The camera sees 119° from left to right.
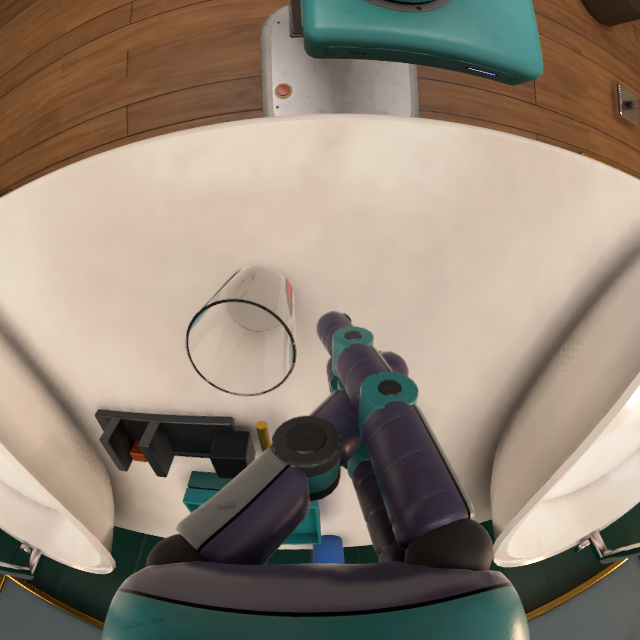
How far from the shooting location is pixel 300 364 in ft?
0.985

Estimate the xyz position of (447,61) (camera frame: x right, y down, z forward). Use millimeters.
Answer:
(147, -299, 244)

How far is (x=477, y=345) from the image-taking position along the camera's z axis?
30.0 centimetres

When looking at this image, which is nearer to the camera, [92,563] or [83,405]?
[83,405]

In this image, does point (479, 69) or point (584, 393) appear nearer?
point (584, 393)

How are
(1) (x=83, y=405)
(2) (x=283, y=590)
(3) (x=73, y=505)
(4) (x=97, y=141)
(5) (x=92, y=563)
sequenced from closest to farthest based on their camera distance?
(2) (x=283, y=590) → (3) (x=73, y=505) → (1) (x=83, y=405) → (5) (x=92, y=563) → (4) (x=97, y=141)

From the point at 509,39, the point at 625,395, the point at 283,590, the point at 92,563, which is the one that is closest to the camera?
the point at 283,590

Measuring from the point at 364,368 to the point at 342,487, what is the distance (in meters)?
0.393

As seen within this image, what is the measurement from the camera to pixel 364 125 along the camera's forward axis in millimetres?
206

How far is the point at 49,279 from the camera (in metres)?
0.245

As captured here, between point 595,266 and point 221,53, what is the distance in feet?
3.972

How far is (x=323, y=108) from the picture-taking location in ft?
2.231

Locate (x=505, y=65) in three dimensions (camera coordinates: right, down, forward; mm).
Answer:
(215, -295, 221)

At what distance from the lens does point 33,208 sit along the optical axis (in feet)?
0.686

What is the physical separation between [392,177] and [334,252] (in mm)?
80

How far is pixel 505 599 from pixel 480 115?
131.1 cm

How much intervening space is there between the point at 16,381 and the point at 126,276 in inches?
9.05

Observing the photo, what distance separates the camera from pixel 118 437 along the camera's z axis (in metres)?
0.301

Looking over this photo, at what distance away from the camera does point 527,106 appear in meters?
0.833

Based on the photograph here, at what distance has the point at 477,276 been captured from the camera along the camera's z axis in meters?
0.265

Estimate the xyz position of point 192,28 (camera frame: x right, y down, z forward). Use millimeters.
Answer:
(-465, -1063, 687)

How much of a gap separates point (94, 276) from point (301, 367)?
233 millimetres
